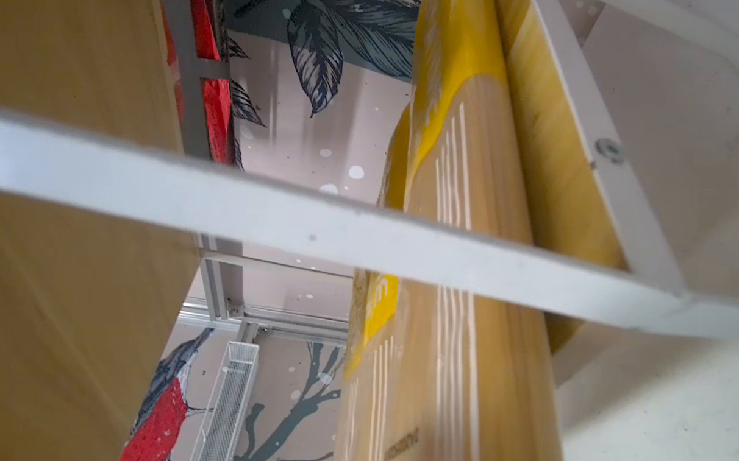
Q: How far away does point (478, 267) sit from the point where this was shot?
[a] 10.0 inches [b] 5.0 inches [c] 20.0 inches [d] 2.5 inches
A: d
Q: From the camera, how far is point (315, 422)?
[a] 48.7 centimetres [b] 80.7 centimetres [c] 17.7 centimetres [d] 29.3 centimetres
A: b
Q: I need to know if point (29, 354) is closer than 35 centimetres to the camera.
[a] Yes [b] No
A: a
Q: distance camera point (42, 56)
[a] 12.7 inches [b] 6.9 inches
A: b
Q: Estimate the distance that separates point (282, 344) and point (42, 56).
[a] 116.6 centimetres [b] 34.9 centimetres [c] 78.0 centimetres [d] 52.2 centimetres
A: c
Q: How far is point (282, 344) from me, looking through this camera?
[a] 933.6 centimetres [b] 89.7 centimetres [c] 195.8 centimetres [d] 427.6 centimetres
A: b
